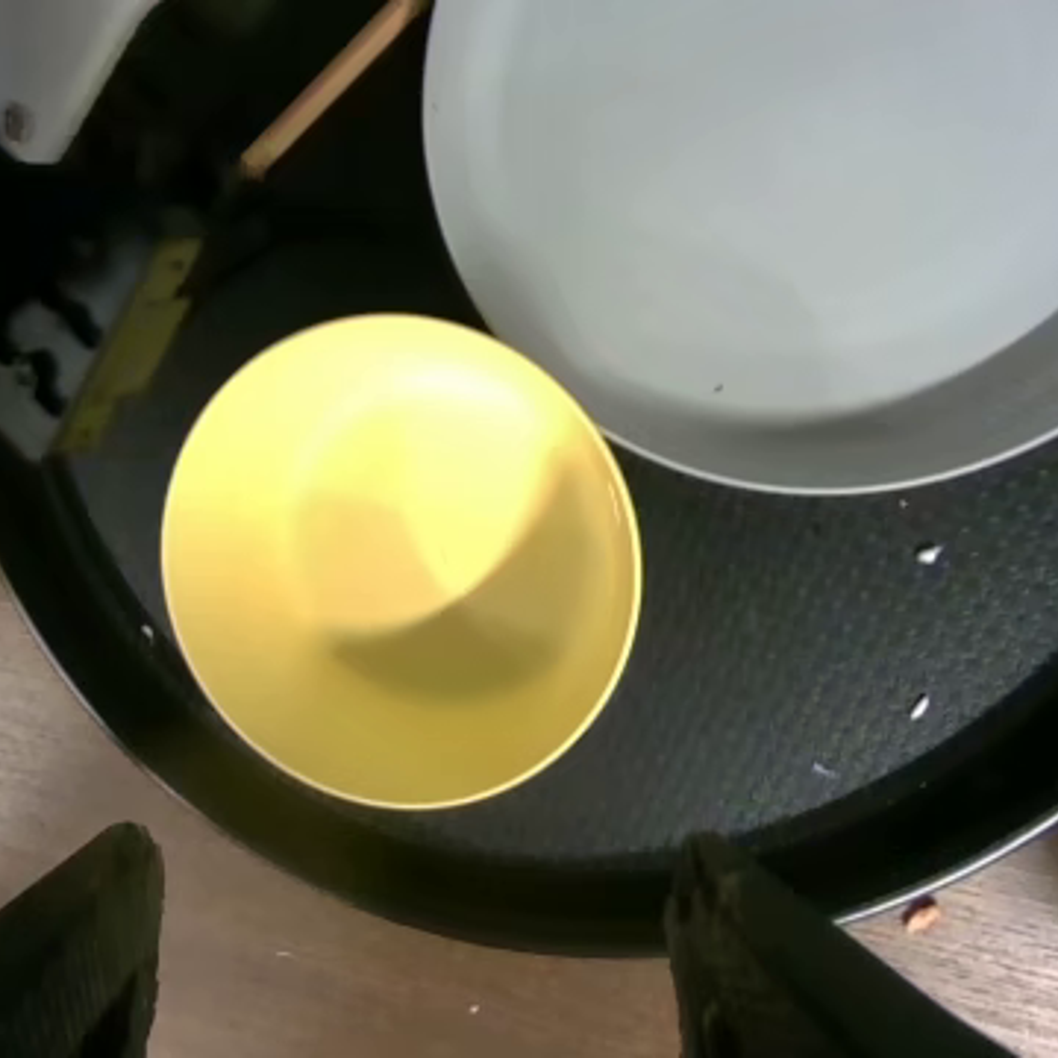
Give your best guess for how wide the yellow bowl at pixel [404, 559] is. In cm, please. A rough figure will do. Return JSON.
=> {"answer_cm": 13}
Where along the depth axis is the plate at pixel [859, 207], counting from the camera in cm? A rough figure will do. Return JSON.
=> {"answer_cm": 23}
